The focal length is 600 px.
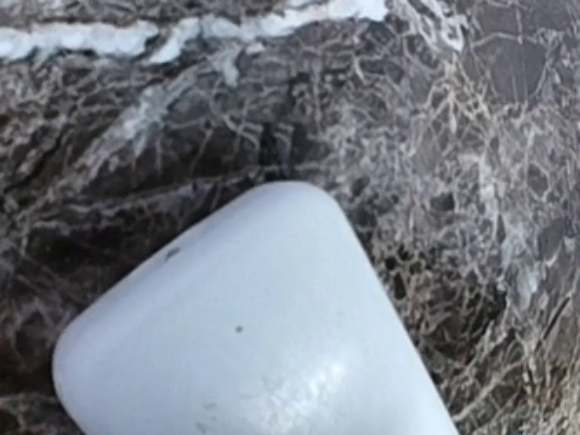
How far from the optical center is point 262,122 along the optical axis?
109 millimetres

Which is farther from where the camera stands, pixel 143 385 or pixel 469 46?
pixel 469 46

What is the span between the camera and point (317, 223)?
0.310ft

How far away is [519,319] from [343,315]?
0.250ft

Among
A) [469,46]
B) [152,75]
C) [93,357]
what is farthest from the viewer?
[469,46]

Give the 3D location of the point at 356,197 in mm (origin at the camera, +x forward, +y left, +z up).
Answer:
(121, -13, 4)

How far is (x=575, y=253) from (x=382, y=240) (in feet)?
0.256

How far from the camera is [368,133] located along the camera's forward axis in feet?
0.402

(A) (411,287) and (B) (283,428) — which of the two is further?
(A) (411,287)

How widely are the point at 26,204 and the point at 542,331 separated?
13.6 cm

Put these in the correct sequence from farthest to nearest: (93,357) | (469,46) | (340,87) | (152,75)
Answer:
(469,46) > (340,87) > (152,75) > (93,357)

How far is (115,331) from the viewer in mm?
79

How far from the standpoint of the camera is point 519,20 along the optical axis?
15.3cm

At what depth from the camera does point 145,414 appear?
79mm

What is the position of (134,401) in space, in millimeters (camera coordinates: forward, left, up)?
(79, 22, -26)

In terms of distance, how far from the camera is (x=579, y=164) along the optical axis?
0.548ft

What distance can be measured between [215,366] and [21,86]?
0.173 feet

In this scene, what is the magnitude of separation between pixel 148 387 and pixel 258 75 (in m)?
0.059

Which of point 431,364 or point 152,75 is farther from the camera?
point 431,364

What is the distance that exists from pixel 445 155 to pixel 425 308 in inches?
1.39

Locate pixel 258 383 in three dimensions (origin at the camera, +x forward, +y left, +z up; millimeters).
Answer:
(88, 5, -25)

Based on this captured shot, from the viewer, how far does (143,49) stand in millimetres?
97

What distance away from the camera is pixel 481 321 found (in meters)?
0.141
